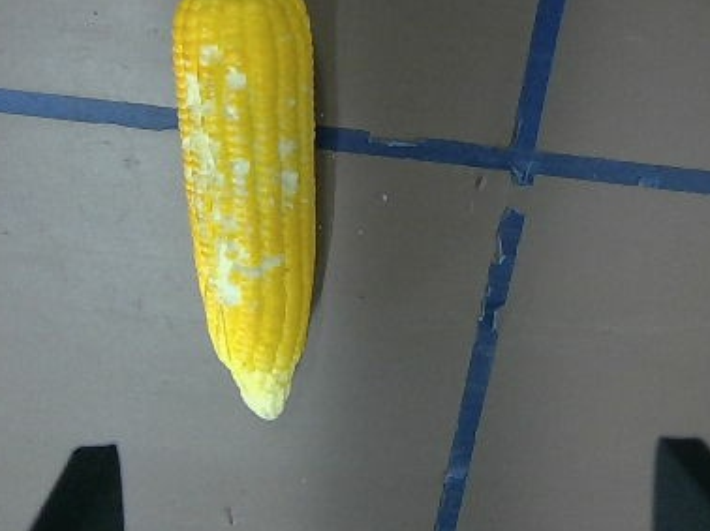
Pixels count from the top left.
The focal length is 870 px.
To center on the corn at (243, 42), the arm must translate left.
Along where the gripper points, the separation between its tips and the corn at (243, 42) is 13.9 centimeters.
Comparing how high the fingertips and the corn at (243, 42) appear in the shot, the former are lower.
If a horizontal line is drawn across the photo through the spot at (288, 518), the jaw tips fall above it.
